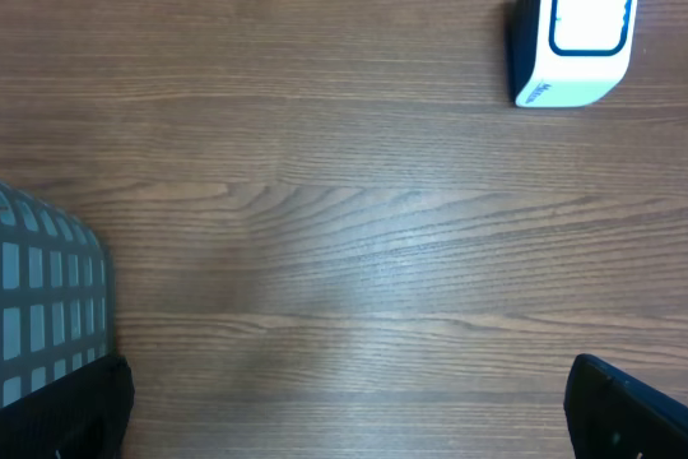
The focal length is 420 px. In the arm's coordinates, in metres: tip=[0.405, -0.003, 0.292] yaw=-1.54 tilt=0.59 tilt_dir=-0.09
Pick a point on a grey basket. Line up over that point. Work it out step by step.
Grey basket: pixel (22, 262)
Going straight down, the gripper lands at: (315, 308)
Offset right in the image ≈ -0.168 m
Offset up in the image ≈ 0.033 m
Image right, in the arm's axes = (cos(yaw), sin(yaw)) = (cos(-1.54), sin(-1.54)) = (0.031, -1.000)
Image up, in the arm's axes = (-sin(yaw), cos(yaw)) = (1.000, 0.031)
Move = offset right * image right + offset up * image up = -0.168 * (0.031, -1.000) + 0.033 * (1.000, 0.031) = (0.028, 0.169) m
Goal = tip + move = (0.405, -0.003) + (0.028, 0.169) = (0.433, 0.166) m
Distance to move = sqrt(0.028^2 + 0.169^2) = 0.171 m
Lined up before the move (within 0.02 m)? 0.171 >= 0.02, so no
